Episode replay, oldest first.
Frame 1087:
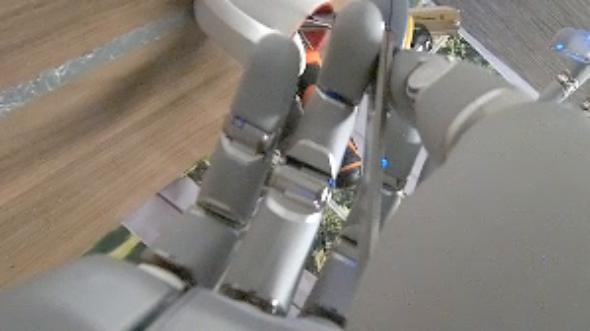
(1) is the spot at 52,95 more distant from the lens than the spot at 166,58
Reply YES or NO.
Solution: NO
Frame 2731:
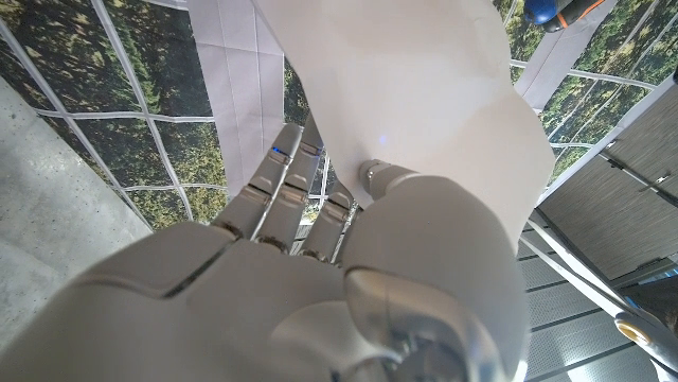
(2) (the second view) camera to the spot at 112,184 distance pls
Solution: 0.60 m
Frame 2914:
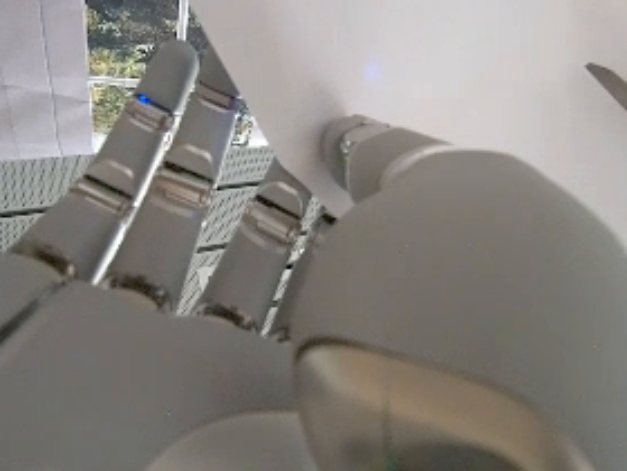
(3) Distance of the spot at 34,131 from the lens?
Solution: 0.69 m
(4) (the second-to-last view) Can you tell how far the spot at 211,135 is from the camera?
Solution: 0.56 m
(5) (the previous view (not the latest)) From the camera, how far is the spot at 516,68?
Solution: 0.56 m
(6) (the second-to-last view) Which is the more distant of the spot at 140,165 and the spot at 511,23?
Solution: the spot at 140,165
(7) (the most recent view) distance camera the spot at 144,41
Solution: 0.61 m
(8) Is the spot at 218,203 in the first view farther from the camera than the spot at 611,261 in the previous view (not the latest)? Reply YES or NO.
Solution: NO
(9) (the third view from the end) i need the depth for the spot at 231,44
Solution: 0.40 m
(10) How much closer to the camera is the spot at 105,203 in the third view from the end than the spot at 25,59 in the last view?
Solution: 0.08 m
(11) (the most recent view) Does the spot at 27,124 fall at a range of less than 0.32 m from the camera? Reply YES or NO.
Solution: NO
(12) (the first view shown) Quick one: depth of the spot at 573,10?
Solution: 1.69 m
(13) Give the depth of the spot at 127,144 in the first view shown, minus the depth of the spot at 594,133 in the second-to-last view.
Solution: -0.33 m
